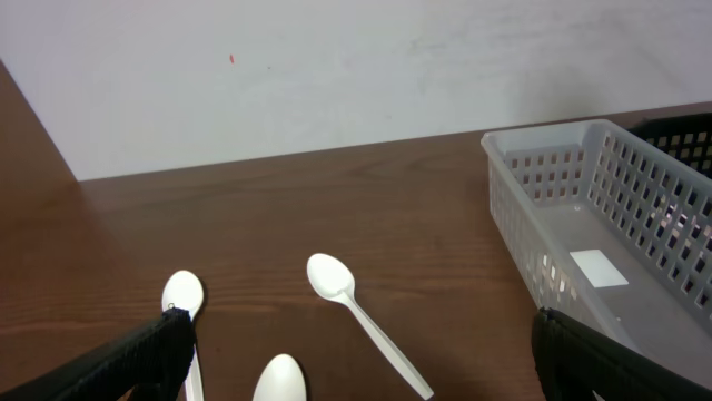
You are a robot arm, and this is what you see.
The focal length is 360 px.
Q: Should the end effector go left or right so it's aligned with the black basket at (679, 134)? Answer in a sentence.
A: From the hand's current position, the black basket at (679, 134) is to the right.
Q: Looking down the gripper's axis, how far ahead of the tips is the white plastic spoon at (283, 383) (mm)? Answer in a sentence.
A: Looking down the gripper's axis, the fingertips are behind the white plastic spoon at (283, 383) by 100mm.
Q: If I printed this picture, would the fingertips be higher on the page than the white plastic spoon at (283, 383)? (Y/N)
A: Y.
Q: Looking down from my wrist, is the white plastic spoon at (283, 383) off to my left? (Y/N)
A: Y
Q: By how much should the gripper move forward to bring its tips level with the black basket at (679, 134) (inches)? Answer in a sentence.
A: Looking down the gripper's axis, the fingertips are behind the black basket at (679, 134) by 10.6in.
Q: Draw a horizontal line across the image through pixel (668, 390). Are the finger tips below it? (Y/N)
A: N.
